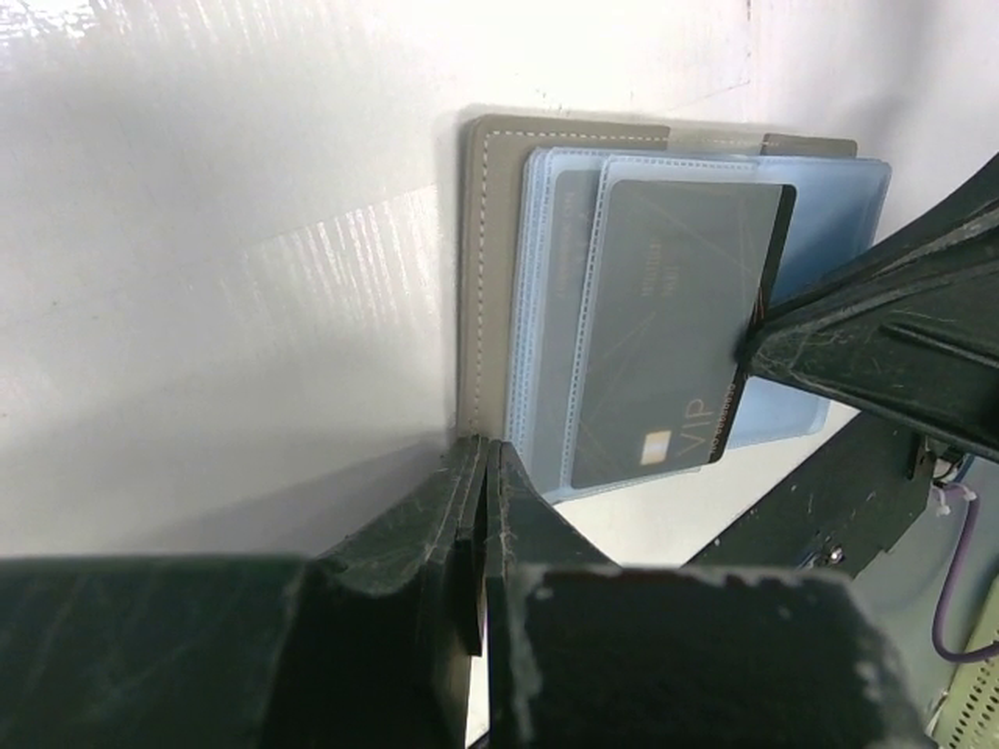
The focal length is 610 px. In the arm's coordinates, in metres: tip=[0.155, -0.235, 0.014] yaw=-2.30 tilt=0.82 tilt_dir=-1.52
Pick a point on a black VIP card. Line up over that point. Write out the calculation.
Black VIP card: pixel (689, 258)
Going straight down, the gripper lands at: (468, 432)
Error right in the image ≈ 0.054 m
Error up in the image ≈ 0.042 m
Image right, in the arm's axes = (cos(yaw), sin(yaw)) = (cos(-2.30), sin(-2.30)) = (-0.666, -0.746)
Image up, in the arm's axes = (-sin(yaw), cos(yaw)) = (0.746, -0.666)
Move = error right · image right + error up · image up = 0.054 · (-0.666, -0.746) + 0.042 · (0.746, -0.666) = (-0.005, -0.068) m
New position = tip + move = (0.155, -0.235) + (-0.005, -0.068) = (0.150, -0.303) m
Distance to move = √((-0.005)² + (-0.068)²) = 0.068 m
Lined up to begin with (within 0.02 m)? 0.068 ≥ 0.02, so no
